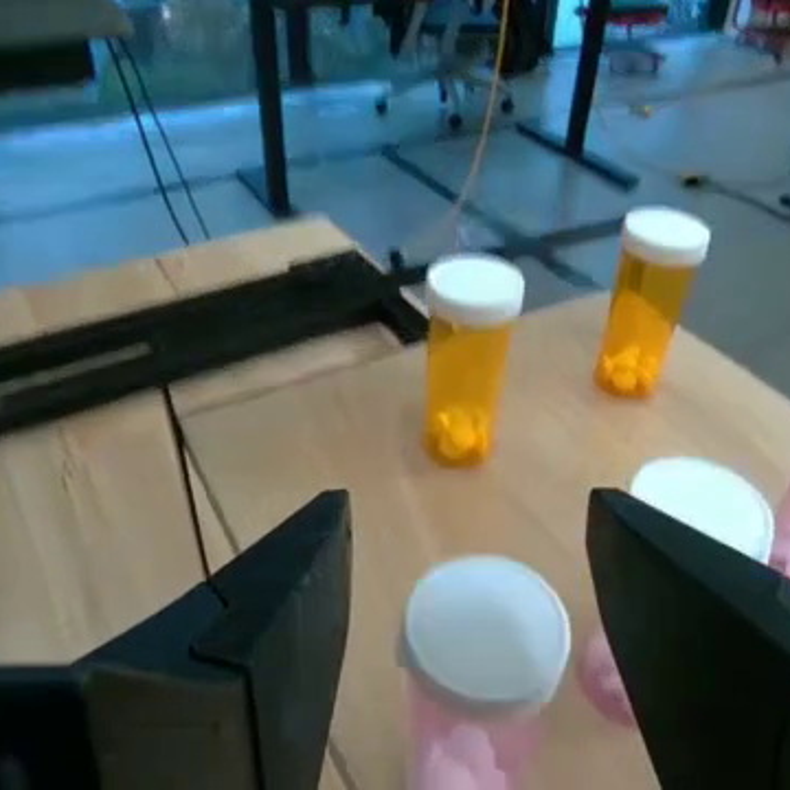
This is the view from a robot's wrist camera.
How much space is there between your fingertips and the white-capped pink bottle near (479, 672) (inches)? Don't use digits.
one inch
